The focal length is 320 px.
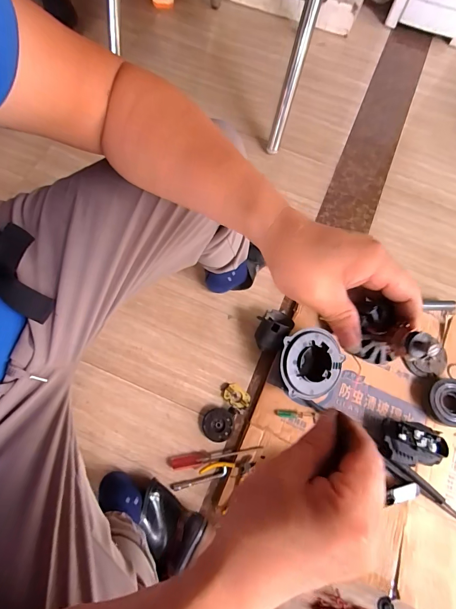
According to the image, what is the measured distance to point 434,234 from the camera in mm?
956

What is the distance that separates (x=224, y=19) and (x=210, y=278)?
100.0 centimetres

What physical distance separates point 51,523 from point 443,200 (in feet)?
3.90

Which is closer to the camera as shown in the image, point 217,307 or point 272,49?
point 217,307

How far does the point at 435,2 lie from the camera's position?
117.4cm

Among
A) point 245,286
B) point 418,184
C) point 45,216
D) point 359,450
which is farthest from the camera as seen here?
point 418,184

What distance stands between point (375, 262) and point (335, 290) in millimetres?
34

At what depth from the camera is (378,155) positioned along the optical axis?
3.422 ft

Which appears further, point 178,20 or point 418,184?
point 178,20

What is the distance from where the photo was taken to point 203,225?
16.42 inches

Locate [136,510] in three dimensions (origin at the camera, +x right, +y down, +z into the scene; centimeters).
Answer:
(-16.8, 37.6, 59.2)

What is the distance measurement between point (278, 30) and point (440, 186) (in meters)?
0.82

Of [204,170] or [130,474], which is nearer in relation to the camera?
[204,170]

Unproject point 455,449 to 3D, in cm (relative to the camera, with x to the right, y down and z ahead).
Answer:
(51.1, 32.6, 72.7)

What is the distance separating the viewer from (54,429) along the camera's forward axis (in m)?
0.39

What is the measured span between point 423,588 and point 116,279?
779 millimetres

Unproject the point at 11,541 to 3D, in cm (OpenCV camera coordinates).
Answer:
(-21.0, 22.9, 31.3)

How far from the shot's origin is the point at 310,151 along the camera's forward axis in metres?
1.01

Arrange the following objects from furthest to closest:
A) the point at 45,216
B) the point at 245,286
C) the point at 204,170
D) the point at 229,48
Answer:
1. the point at 229,48
2. the point at 245,286
3. the point at 45,216
4. the point at 204,170

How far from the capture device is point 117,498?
58.2 cm

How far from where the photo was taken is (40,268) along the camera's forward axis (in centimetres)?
39.9

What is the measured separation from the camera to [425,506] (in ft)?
2.25

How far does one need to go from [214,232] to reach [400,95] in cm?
116.4
